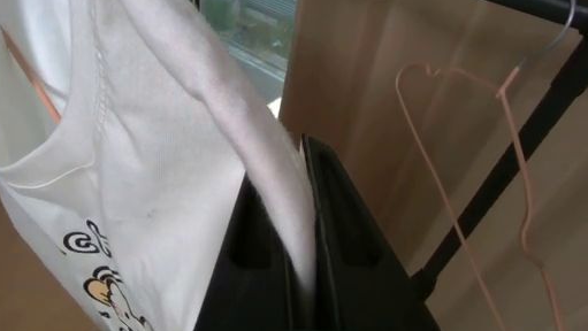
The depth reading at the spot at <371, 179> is 777 mm.
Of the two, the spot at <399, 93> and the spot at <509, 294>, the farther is the spot at <509, 294>.
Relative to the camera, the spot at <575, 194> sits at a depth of 548 mm.
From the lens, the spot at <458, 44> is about 546 mm away.
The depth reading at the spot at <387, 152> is 725 mm.
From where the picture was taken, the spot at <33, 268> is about 1232 mm away.
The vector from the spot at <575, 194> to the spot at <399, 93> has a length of 282 mm.
